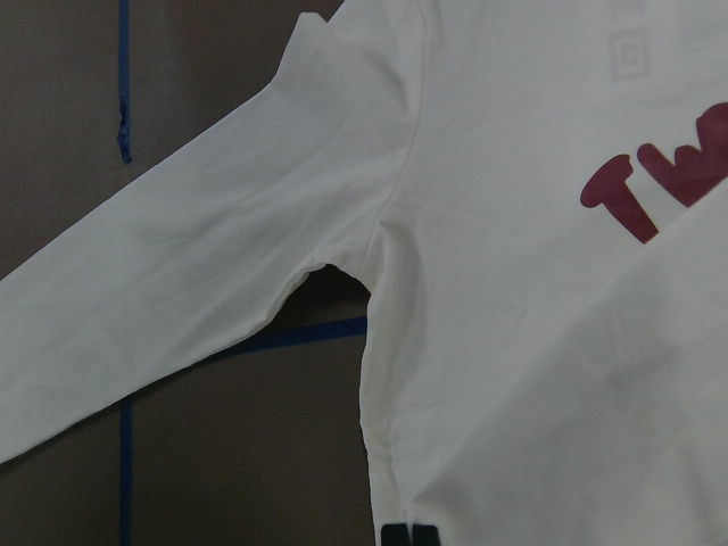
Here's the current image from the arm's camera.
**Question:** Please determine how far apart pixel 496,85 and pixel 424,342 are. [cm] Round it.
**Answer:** The actual distance between pixel 496,85 and pixel 424,342 is close to 15 cm.

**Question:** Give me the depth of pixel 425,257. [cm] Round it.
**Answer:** The camera is separated from pixel 425,257 by 29 cm.

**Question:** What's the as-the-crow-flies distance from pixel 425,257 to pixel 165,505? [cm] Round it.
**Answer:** A straight line from pixel 425,257 to pixel 165,505 would be 21 cm long.

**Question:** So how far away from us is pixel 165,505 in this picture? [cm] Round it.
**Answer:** The distance between the camera and pixel 165,505 comes out to 31 cm.

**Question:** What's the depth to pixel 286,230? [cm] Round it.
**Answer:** The depth of pixel 286,230 is 33 cm.

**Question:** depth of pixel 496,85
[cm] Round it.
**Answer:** The depth at pixel 496,85 is 30 cm.

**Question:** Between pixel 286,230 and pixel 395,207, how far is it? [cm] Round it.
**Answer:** The segment joining pixel 395,207 and pixel 286,230 has a length of 7 cm.

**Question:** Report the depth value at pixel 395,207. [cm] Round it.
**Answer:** Pixel 395,207 sits 30 cm from the camera.

